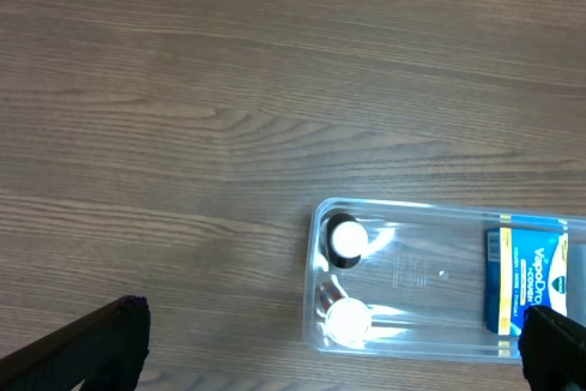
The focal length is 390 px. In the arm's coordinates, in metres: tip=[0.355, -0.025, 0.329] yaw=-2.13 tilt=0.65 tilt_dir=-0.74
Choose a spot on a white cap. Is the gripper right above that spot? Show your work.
White cap: at (349, 234)
Spot straight below the gripper: (291, 265)
Error right in the image: about 0.043 m
Error up in the image: about 0.029 m
Image right, in the arm's axes = (cos(yaw), sin(yaw)) = (cos(-2.13), sin(-2.13)) = (-0.531, -0.848)
Image up, in the arm's axes = (-sin(yaw), cos(yaw)) = (0.848, -0.531)
Move = error right * image right + error up * image up = 0.043 * (-0.531, -0.848) + 0.029 * (0.848, -0.531) = (0.002, -0.052) m
Goal = tip + move = (0.355, -0.025) + (0.002, -0.052) = (0.357, -0.077) m
Length of the move = sqrt(0.002^2 + (-0.052)^2) = 0.052 m
Lined up (within 0.02 m)? 0.052 >= 0.02, so no
